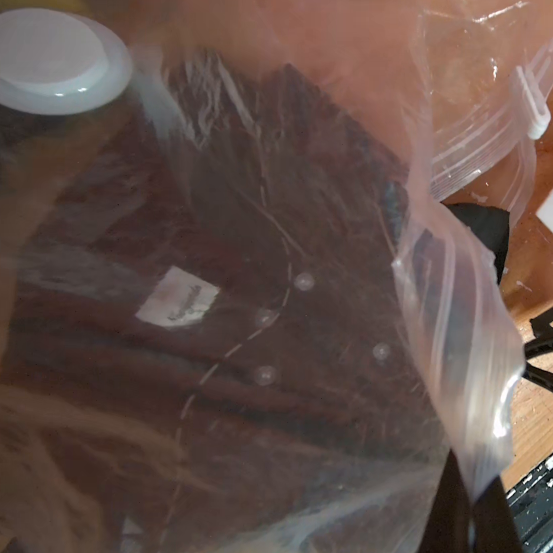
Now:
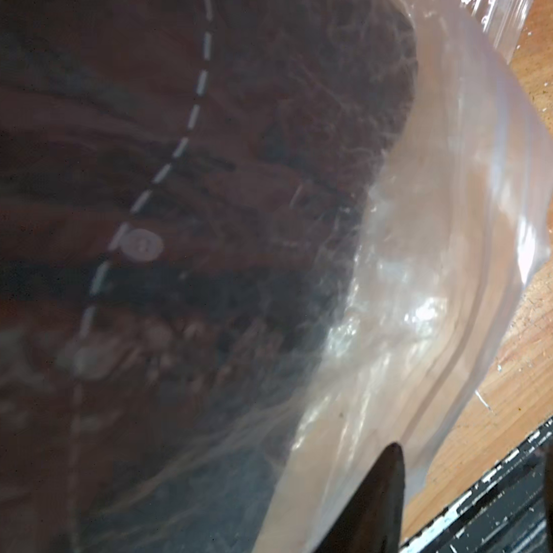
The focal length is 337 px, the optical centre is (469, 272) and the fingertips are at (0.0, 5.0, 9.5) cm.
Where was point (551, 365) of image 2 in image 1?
[539, 420]
